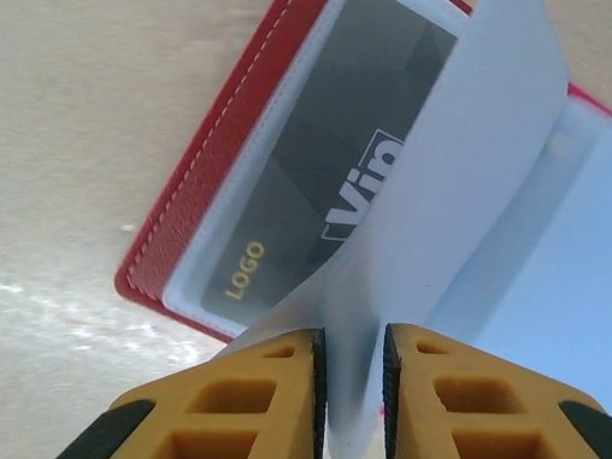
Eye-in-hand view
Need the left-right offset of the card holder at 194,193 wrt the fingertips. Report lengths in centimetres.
left 4.0 cm
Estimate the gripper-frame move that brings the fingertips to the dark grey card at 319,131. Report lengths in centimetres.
left 0.9 cm / up 3.1 cm / forward 3.9 cm
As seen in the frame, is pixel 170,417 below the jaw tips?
yep
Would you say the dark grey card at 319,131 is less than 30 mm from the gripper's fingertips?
nope
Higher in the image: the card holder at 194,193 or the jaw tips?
the card holder at 194,193
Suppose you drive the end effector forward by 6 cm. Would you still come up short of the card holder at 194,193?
nope
